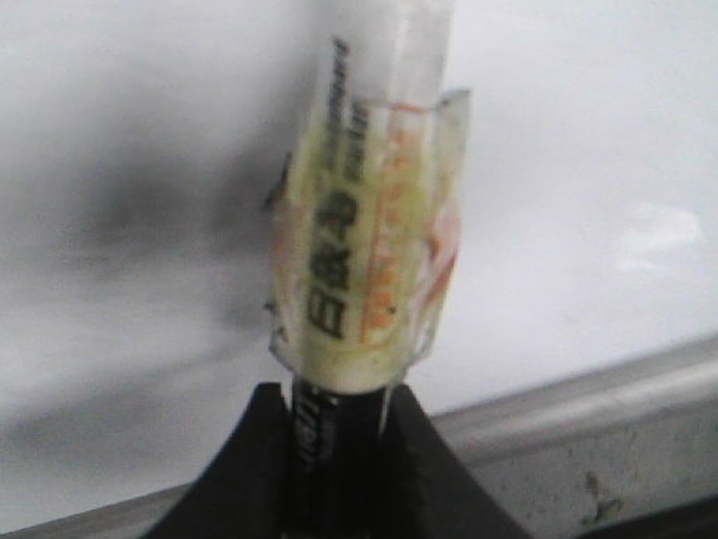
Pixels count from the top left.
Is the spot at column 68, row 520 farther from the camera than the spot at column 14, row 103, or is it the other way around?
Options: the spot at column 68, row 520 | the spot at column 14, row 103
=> the spot at column 68, row 520
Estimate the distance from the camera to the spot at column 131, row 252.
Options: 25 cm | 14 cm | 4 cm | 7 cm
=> 14 cm
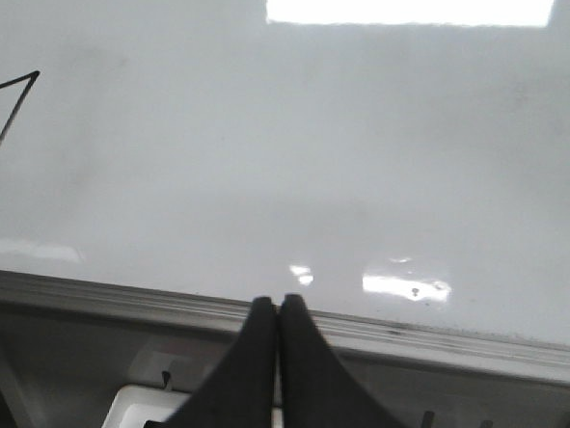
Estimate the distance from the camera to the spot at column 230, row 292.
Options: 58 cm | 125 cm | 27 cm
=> 27 cm
